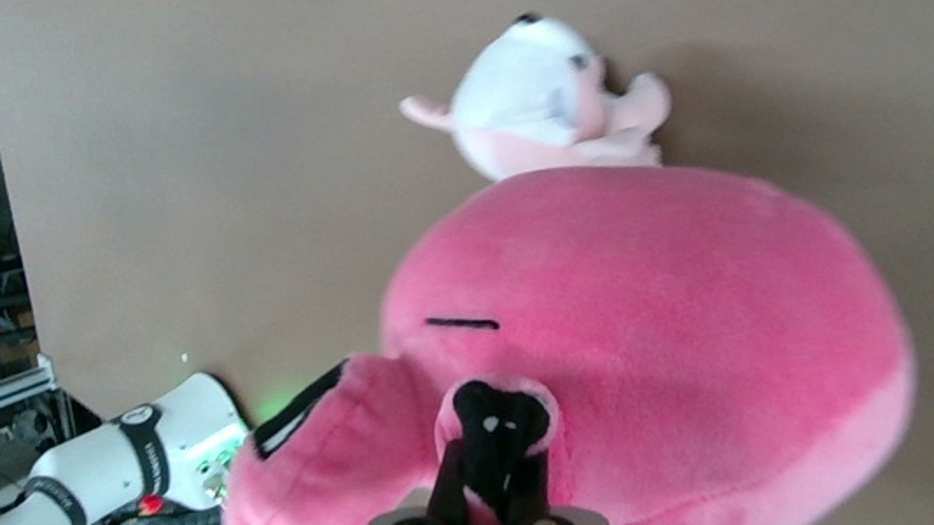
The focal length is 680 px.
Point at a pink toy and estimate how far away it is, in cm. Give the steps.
Location: (709, 342)
Edges: (349, 360), (912, 367)
Size in pixels = √((912 − 349)² + (367 − 360)²) = 563 px
True size ≈ 14.3 cm
Distance from the camera = focal length × true size ÷ size in pixels = 680 × 14.3 ÷ 563 = 17.3 cm
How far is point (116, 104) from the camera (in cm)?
101.0
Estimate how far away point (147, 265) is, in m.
1.08
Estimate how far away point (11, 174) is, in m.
1.29
